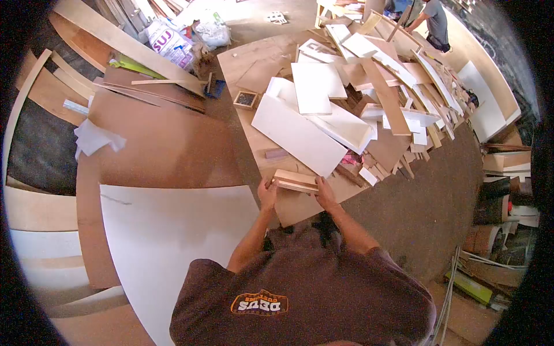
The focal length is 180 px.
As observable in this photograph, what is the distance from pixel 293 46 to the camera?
1013 mm

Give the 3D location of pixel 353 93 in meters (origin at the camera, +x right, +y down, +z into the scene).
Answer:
(0.416, -0.388, 0.815)

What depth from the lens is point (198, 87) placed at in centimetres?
179.6

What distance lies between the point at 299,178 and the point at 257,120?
34.4 cm

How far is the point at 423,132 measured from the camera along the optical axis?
0.67 meters

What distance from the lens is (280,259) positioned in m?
0.40

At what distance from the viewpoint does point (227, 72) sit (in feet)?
3.22

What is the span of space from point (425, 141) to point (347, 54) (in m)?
0.64

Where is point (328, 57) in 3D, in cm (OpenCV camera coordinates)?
(30.6, -63.0, 85.3)

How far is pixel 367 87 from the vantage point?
69.6 cm

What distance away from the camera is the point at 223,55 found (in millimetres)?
1009

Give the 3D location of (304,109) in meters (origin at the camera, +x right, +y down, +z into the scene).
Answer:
(0.128, -0.249, 0.734)

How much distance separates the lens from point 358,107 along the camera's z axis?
0.83m

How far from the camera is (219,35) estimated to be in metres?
1.85

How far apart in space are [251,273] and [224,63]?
1.17m

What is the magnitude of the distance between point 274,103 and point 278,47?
1.963 ft
